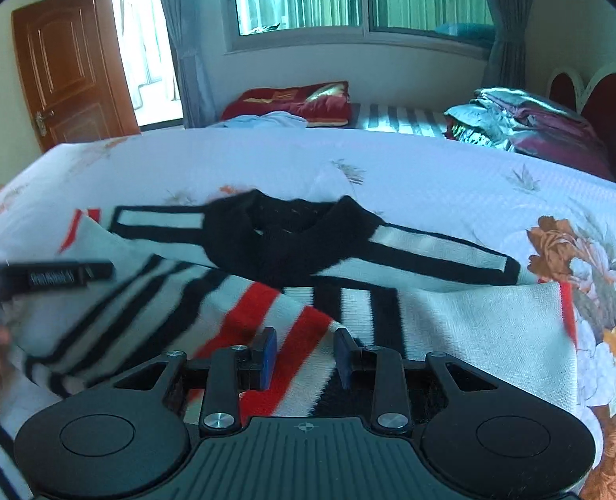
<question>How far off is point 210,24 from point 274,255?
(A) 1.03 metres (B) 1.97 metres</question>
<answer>(B) 1.97 metres</answer>
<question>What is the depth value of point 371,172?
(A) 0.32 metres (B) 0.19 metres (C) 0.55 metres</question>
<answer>(A) 0.32 metres</answer>
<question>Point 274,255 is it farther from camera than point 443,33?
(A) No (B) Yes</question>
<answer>(A) No</answer>
